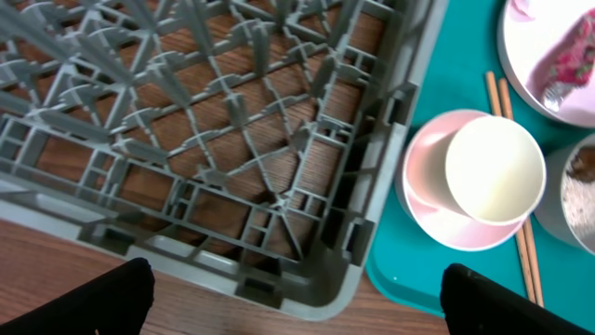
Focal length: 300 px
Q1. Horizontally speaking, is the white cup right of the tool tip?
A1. yes

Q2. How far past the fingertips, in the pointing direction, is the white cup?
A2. 12.2 cm

